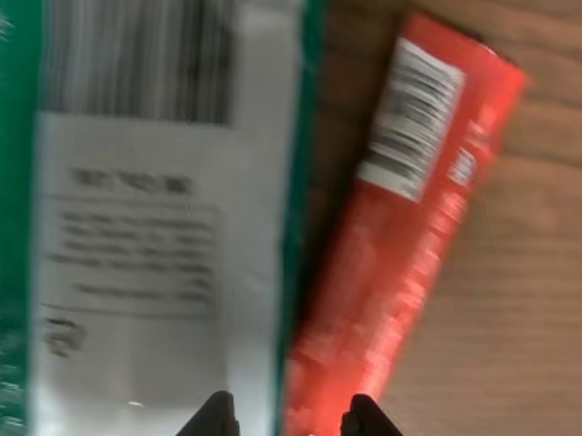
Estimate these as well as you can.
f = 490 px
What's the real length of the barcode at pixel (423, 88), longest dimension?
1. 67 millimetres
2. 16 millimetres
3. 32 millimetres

3

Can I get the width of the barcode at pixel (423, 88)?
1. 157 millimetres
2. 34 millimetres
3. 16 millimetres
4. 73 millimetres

3

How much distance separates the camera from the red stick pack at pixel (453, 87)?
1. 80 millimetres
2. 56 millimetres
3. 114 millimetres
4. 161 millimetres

3

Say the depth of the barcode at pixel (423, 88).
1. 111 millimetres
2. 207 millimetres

1

